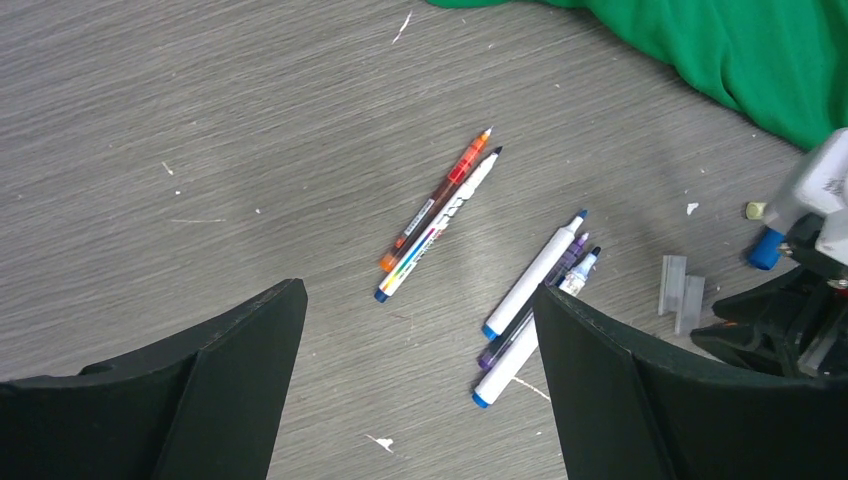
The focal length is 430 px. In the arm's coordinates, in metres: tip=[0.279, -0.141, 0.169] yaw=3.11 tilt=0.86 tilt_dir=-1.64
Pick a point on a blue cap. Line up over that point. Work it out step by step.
Blue cap: at (764, 257)
Going straight down, the gripper lands at: (409, 267)
Gap right in the picture ≈ 0.250 m
Gap up in the picture ≈ 0.007 m
Picture right, in the arm's axes = (cos(yaw), sin(yaw)) = (cos(3.11), sin(3.11)) = (-1.000, 0.032)
Picture up, in the arm's axes = (-sin(yaw), cos(yaw)) = (-0.032, -1.000)
Move = gap right × picture right + gap up × picture up = 0.250 × (-1.000, 0.032) + 0.007 × (-0.032, -1.000) = (-0.250, 0.001) m
Target = tip + move = (0.279, -0.141) + (-0.250, 0.001) = (0.029, -0.140) m
Distance to move = √((-0.250)² + 0.001²) = 0.250 m
Lined up before moving (within 0.02 m)? 0.250 ≥ 0.02, so no
